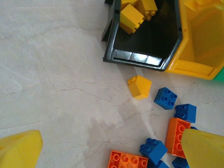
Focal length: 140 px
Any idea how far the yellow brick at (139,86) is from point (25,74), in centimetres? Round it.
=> Approx. 18 cm
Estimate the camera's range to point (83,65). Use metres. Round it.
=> Approx. 0.25 m
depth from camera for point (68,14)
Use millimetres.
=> Approx. 262 mm
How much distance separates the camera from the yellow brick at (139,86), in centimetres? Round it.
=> Approx. 24 cm
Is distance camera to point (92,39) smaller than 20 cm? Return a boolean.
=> False
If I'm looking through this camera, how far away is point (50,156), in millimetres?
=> Approx. 199 mm
